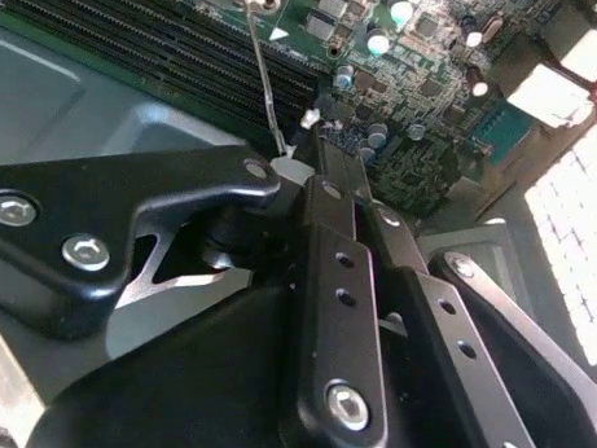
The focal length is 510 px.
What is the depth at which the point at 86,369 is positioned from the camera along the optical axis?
68 millimetres

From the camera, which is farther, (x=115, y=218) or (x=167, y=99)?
(x=167, y=99)

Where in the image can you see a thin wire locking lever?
(262, 65)

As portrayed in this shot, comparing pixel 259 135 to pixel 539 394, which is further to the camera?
pixel 259 135

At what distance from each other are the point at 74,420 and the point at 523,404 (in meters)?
0.080

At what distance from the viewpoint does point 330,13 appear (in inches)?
7.30

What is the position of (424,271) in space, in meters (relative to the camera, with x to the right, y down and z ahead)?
(0.027, 0.010, 0.113)

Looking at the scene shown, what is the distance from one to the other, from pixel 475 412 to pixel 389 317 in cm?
3.0

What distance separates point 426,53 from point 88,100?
0.459ft

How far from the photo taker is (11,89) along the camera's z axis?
0.634 ft

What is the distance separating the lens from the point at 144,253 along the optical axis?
97mm

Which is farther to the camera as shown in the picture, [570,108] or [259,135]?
[259,135]

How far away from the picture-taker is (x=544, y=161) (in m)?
0.192

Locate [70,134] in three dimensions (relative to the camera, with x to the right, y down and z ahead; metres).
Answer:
(-0.088, -0.035, 0.192)

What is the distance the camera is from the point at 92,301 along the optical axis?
0.068 metres

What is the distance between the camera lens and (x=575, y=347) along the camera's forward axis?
5.92 inches

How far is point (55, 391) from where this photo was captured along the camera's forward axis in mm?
63

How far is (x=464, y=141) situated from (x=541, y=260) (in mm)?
71
